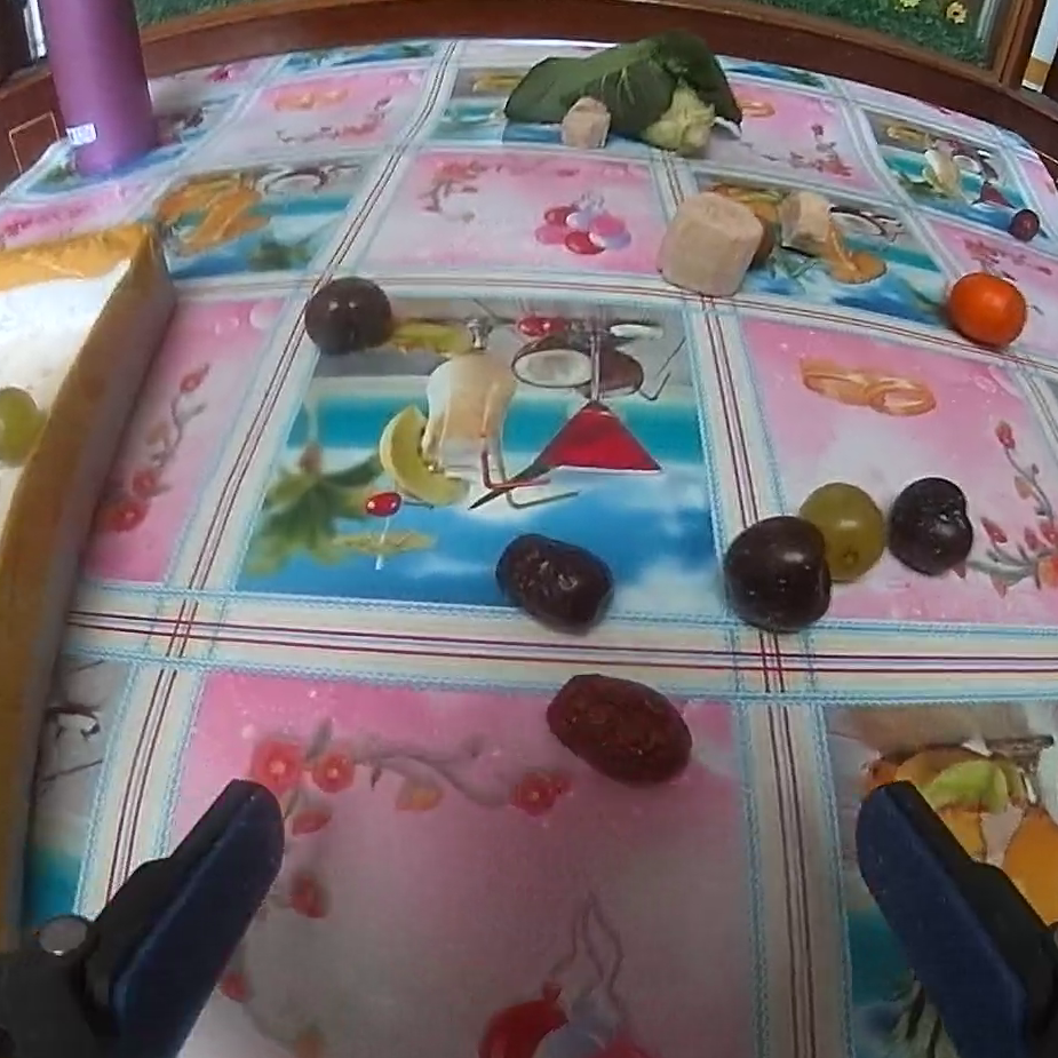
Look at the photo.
**When adding a border on one side to centre the green grape seen at (844, 515), which side is left without a border, left or right?**
left

**If the left and right halves of the photo were swapped, would the green grape seen at (844, 515) end up in the right half?**
no

